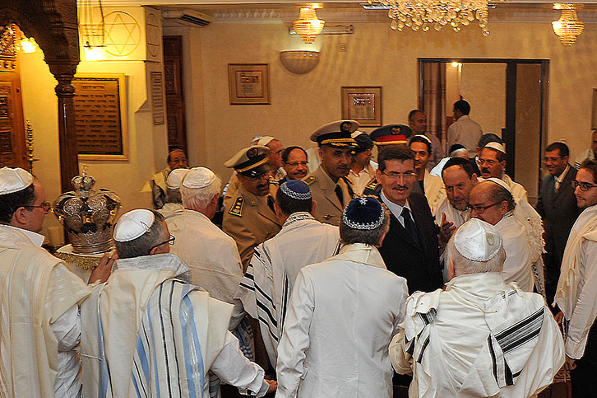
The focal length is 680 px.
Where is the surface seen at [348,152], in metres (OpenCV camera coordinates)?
(0.33, -0.31, 4.56)

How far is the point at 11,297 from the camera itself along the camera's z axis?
2.69 meters

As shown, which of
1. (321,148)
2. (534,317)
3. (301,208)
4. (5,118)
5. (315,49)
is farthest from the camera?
(315,49)

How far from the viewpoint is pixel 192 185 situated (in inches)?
148

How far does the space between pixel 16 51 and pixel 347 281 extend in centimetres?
561

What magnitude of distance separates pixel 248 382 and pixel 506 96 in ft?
30.4

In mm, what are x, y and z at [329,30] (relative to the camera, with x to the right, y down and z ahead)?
(437, -2388, 9697)

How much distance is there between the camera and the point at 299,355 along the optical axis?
250 cm

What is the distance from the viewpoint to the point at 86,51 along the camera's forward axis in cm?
713

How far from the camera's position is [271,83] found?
32.2 feet

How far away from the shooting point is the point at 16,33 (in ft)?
21.8

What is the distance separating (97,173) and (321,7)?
310cm

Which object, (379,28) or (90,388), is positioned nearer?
(90,388)

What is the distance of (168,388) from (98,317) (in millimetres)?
398

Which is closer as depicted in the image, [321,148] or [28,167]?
[321,148]

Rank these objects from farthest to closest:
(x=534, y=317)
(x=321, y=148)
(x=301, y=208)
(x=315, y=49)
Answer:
(x=315, y=49)
(x=321, y=148)
(x=301, y=208)
(x=534, y=317)

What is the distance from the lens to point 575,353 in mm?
3379

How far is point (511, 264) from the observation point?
3.52 m

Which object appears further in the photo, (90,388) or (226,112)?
(226,112)

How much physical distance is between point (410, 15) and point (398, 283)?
3.58m

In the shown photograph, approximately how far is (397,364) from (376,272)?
1.14 ft

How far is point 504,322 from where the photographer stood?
2.27m

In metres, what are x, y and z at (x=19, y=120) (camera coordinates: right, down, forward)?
(-2.82, -0.79, 6.87)
